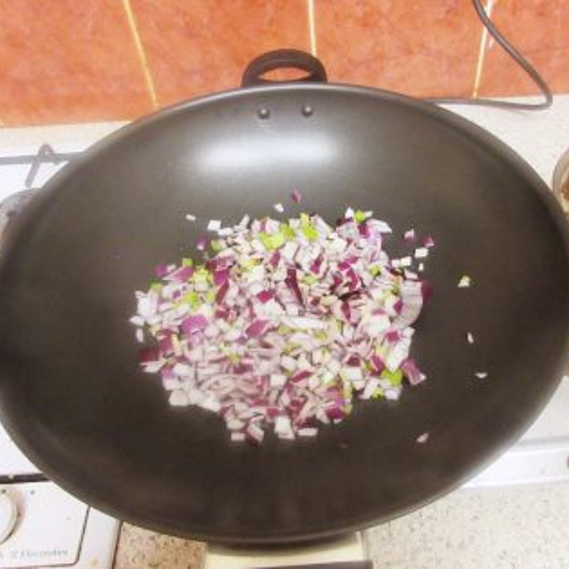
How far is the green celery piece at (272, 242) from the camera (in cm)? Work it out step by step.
Edges: (260, 241), (285, 241)
Real size: about 2.9 cm
Apparent size = 285 - 260 = 25 px
Focal length: about 610 px
Depth = focal length * real size / apparent size = 610 * 2.9 / 25 = 70.8 cm
